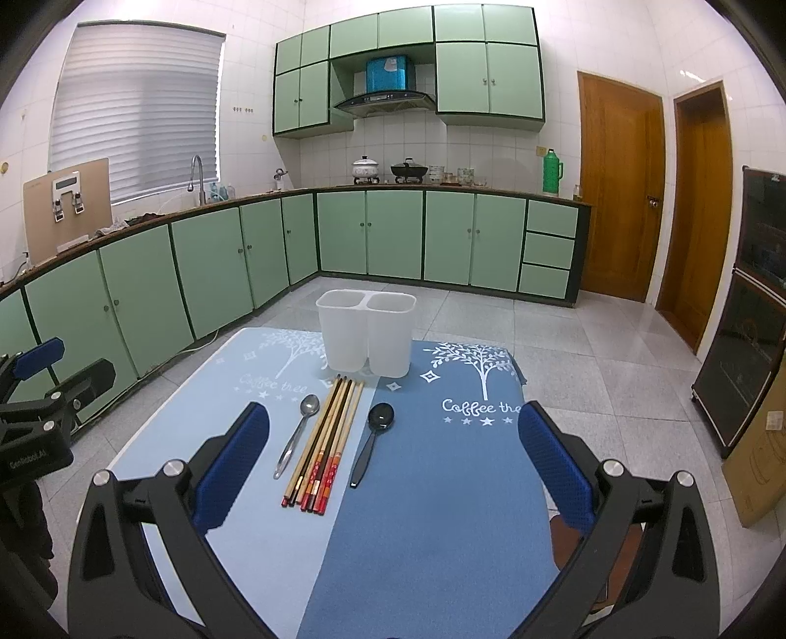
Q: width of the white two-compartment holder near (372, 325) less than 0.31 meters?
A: yes
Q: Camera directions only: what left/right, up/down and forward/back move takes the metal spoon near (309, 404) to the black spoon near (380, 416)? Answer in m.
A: right 0.106 meters, down 0.006 meters, back 0.024 meters
